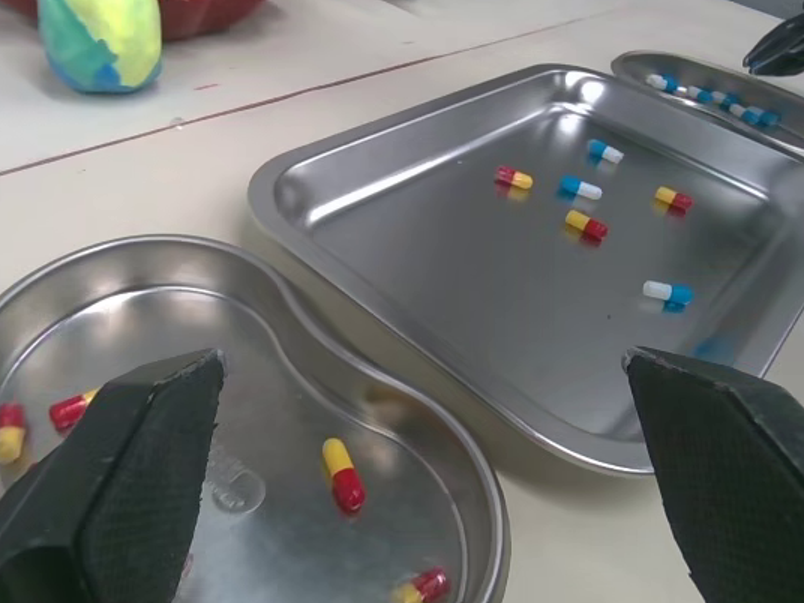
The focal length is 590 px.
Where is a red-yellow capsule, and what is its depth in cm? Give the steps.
Position in the image: (345, 479)
Endpoints: (330, 438), (355, 512)
Apparent span = sqrt((355 - 330)^2 + (512 - 438)^2) = 78 px
Actual span ≈ 2.4 cm
Depth = focal length * actual span / apparent span = 590 * 2.4 / 78 = 18.2 cm
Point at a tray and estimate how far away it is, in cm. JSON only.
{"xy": [392, 207], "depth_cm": 29.4}
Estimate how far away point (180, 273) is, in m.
0.223
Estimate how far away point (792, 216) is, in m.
0.329
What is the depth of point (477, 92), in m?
0.359
